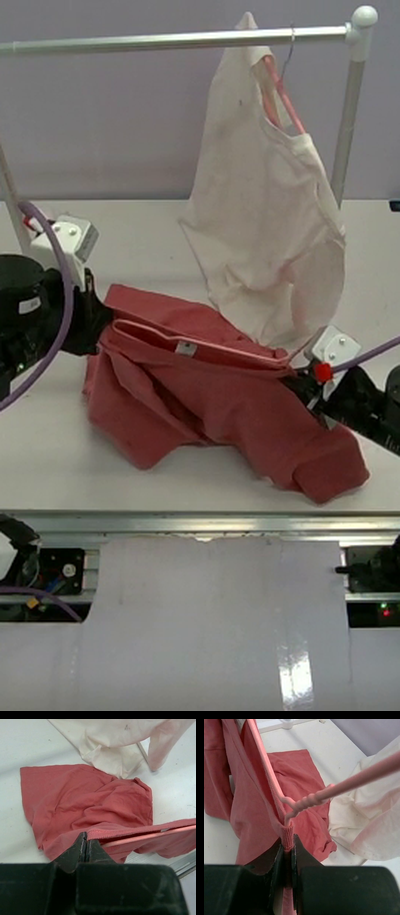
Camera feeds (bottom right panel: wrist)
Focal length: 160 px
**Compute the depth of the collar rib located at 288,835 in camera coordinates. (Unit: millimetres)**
109 millimetres

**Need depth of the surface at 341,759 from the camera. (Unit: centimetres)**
62.3 centimetres

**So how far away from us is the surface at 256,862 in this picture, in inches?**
3.2 inches

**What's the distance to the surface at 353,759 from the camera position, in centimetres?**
64.0 centimetres

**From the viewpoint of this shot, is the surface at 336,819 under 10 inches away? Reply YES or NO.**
NO

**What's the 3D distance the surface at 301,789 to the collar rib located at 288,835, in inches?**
15.5 inches

